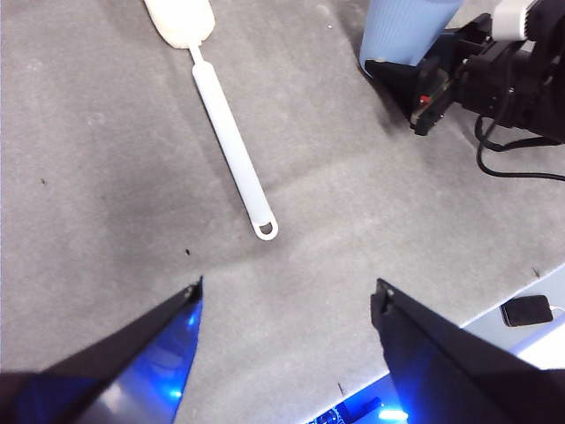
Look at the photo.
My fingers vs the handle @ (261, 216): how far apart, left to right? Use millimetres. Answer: left 23
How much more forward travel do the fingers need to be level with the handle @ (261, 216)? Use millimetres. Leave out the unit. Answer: 197
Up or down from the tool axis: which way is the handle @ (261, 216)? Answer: down
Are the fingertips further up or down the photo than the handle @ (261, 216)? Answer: down
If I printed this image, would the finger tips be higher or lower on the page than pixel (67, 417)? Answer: higher
